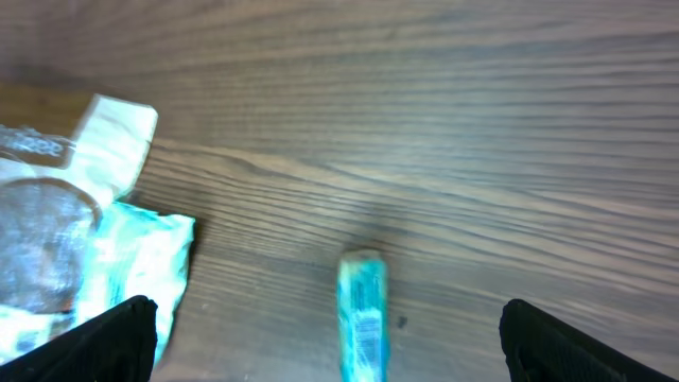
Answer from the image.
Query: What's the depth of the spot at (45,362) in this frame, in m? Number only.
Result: 0.061
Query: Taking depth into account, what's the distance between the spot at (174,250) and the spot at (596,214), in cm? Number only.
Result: 27.7
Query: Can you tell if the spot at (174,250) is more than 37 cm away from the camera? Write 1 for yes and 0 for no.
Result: 0
